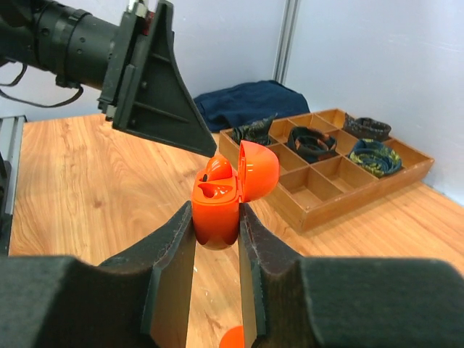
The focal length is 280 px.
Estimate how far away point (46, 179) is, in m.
0.487
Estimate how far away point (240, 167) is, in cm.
13.2
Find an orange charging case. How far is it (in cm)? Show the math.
Location: (228, 188)
Edge pixels: (196, 235), (261, 145)
Span in pixels = sqrt((261 - 196)^2 + (235 - 145)^2) = 111 px
True span: about 4.8 cm
Distance from the camera = focal length * true span / span in pixels = 280 * 4.8 / 111 = 12.1 cm
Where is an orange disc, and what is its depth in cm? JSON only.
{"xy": [234, 337], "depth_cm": 28.1}
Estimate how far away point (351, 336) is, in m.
0.029
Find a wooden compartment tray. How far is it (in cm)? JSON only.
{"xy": [313, 193], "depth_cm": 50.4}
